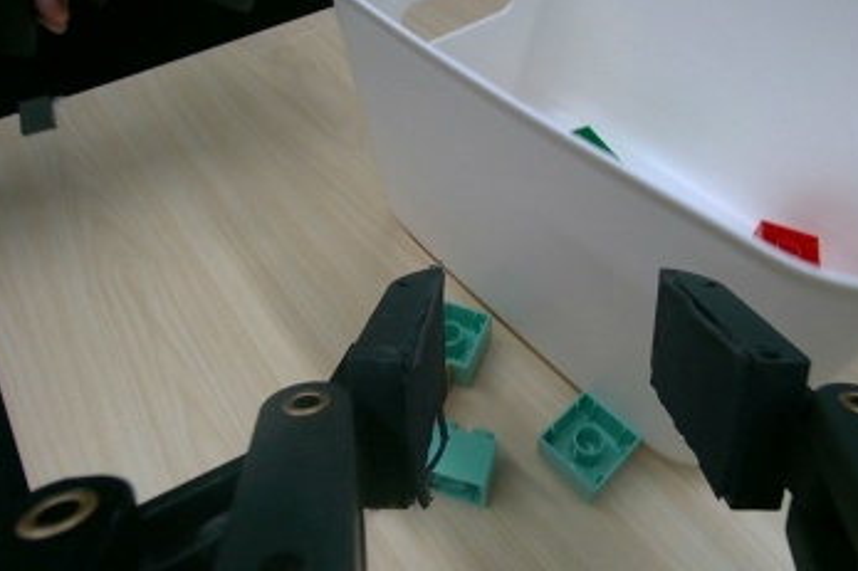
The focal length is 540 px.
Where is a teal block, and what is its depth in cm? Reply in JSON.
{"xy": [589, 441], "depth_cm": 23.4}
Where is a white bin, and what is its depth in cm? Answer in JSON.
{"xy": [799, 102], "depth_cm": 27.4}
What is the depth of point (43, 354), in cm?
27.4
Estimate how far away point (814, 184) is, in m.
0.289
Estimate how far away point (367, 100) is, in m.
0.247
